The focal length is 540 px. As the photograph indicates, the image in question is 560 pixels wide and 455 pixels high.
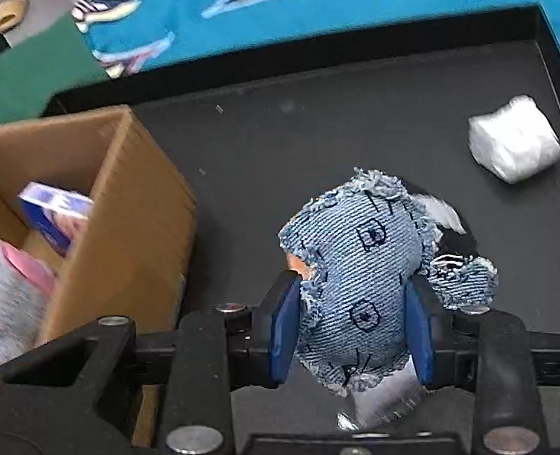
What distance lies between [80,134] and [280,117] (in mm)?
147

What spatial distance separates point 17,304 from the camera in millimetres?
263

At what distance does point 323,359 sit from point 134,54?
451 mm

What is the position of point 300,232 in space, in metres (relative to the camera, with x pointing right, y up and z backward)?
(0.005, -0.001, -0.140)

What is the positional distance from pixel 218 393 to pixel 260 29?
44.1 cm

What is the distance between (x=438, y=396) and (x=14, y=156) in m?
0.282

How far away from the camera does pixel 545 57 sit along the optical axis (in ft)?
1.077

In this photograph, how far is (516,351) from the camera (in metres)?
0.079

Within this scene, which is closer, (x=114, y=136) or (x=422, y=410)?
(x=422, y=410)

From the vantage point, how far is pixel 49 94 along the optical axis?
512 mm

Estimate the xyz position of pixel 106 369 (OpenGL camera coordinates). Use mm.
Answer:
(-28, -23, -81)

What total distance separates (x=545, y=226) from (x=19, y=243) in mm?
355

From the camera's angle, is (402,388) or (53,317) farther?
(402,388)

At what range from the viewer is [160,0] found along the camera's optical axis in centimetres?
54.7

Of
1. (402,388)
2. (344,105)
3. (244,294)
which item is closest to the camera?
(402,388)

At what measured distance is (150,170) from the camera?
27.9cm

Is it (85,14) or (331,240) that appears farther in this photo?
(85,14)

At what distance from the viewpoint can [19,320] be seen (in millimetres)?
262

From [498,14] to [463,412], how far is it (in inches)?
10.47

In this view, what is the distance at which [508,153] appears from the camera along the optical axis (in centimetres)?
27.3

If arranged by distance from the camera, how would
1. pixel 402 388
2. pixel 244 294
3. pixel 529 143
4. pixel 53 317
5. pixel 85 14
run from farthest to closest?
1. pixel 85 14
2. pixel 244 294
3. pixel 529 143
4. pixel 402 388
5. pixel 53 317

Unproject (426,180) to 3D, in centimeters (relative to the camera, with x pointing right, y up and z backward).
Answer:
(8.6, 2.7, -31.0)

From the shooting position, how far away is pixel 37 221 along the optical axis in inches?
12.65
